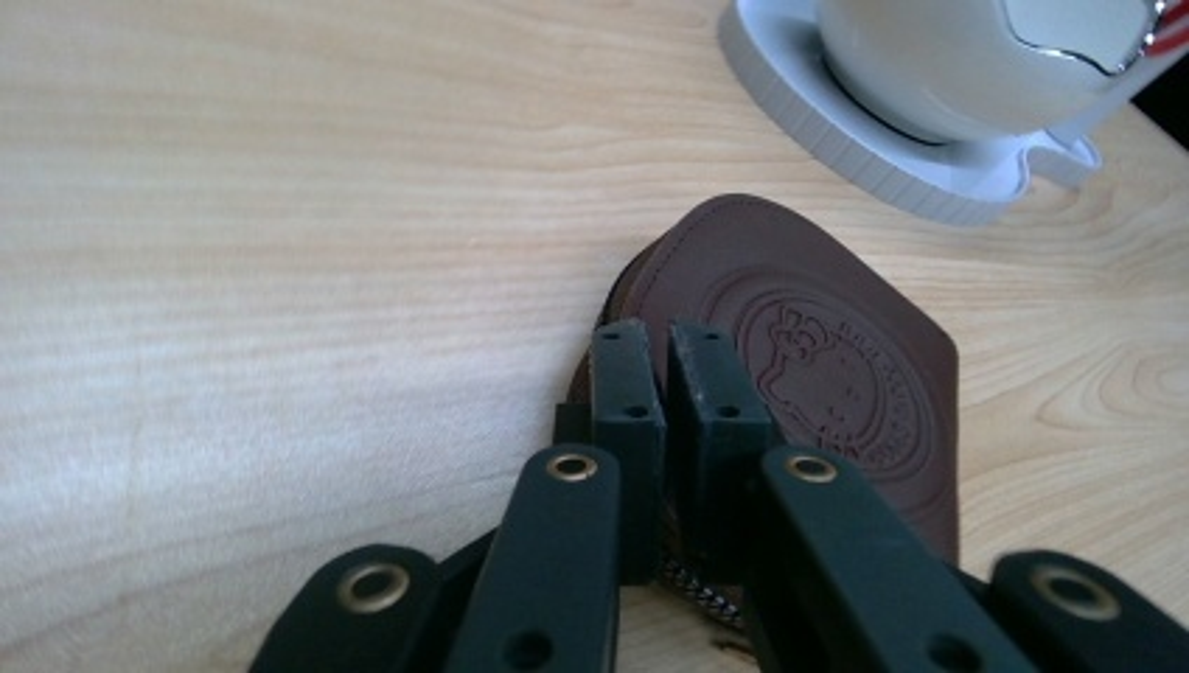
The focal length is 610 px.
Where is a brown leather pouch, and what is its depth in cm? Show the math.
Pixel: (744, 273)
Opposite edges: (649, 246), (955, 439)
Apparent size = √((955 - 649)² + (439 - 246)²) = 362 px
Actual size ≈ 9.7 cm
Depth = focal length × actual size / apparent size = 610 × 9.7 / 362 = 16.3 cm
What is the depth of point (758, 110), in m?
0.259
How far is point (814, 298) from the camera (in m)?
0.170
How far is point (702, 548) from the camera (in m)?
0.082
